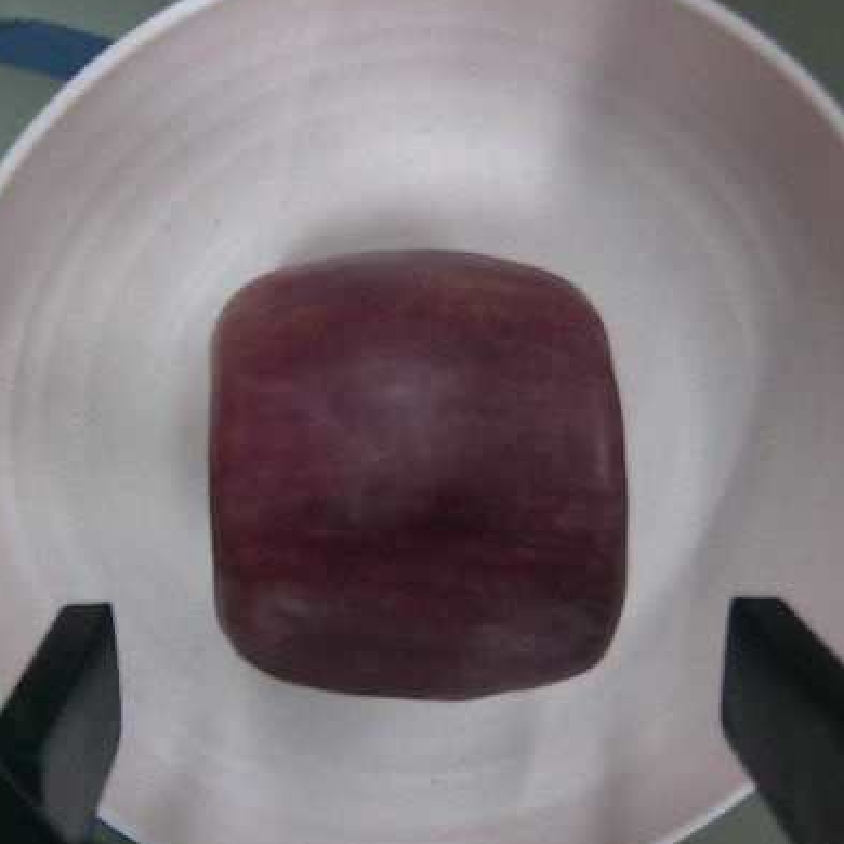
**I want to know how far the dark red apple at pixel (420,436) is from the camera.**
Around 0.134 meters.

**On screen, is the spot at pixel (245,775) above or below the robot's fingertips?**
Below.

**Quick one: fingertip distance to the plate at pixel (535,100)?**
Around 0.102 meters.

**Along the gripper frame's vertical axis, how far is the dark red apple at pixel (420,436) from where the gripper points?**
Up: 0.037 meters.

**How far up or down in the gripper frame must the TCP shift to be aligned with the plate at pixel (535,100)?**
Up: 0.084 meters.

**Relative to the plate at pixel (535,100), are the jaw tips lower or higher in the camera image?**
Lower.

